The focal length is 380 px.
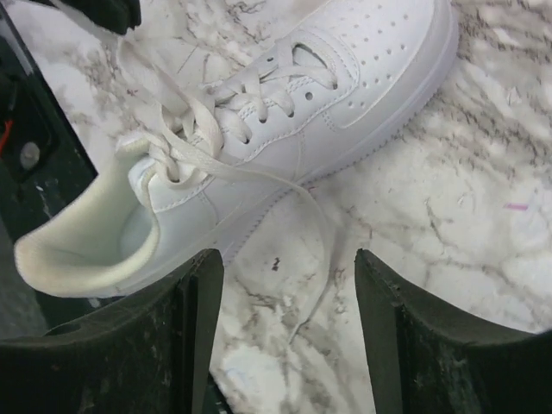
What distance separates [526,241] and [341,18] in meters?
0.160

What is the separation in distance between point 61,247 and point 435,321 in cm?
22.0

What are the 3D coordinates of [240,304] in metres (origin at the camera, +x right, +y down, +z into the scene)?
(-0.026, 0.071, 0.277)

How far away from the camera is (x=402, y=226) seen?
230mm

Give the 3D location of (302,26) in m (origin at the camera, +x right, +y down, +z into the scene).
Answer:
(0.015, -0.103, 0.212)

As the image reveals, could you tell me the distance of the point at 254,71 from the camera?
202 millimetres

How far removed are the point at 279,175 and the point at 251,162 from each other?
0.021m

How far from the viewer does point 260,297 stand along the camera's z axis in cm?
27.0

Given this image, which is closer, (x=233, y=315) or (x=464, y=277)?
(x=464, y=277)

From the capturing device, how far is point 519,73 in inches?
8.23

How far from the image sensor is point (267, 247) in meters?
0.272

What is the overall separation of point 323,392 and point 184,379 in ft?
0.546

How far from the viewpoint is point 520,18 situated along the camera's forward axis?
212 millimetres

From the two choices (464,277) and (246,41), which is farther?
(246,41)

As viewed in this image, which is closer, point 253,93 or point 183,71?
point 253,93

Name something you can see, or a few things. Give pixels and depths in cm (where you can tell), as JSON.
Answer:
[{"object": "shoe", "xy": [278, 103], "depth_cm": 18.3}, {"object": "loose lace", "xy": [278, 179]}]

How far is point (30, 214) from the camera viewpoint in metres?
0.400

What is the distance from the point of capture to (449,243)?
0.708 feet
